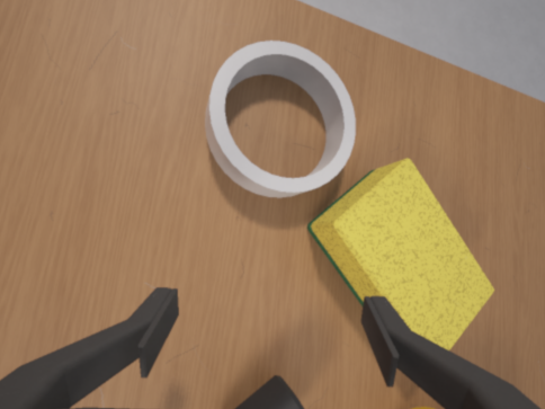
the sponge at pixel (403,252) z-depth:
7 inches
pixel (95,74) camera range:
7 inches
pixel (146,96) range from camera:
7 inches
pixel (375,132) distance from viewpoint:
9 inches
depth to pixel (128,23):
7 inches
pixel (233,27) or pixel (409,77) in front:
pixel (233,27)
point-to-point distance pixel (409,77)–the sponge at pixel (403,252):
6 inches
